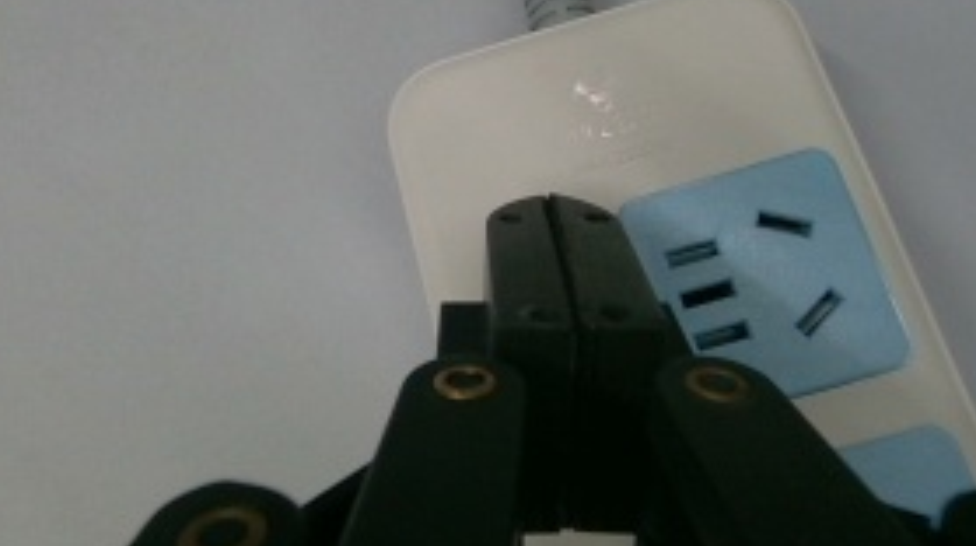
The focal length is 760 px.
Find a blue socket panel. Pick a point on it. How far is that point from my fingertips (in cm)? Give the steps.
Where the fingertips would meet: at (527, 247), depth ≈ 11.2 cm
Blue socket panel: at (757, 274), depth ≈ 11.1 cm
Forward = object depth − fingertip depth = 11.1 − 11.2 = -0.1 cm
Right of the fingertips ≈ 3.3 cm
Down from the fingertips ≈ 0.4 cm
Distance = √(forward² + right² + down²) = √((-0.1)² + 3.3² + 0.4²) = 3.3 cm
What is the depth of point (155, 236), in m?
0.156
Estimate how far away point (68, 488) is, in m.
0.144
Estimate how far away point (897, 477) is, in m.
0.101
